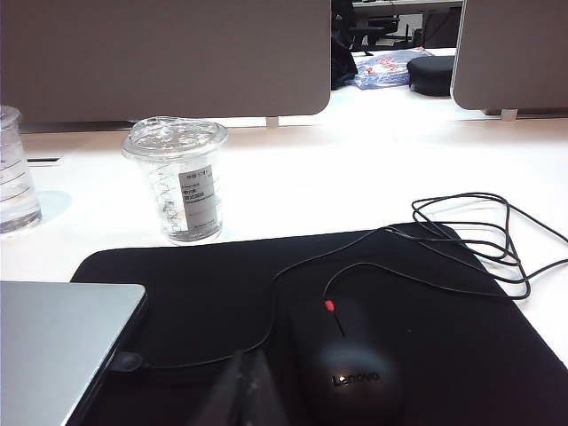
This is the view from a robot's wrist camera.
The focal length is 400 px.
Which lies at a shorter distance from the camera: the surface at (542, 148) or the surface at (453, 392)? The surface at (453, 392) sits closer.
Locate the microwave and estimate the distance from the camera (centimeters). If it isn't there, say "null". null
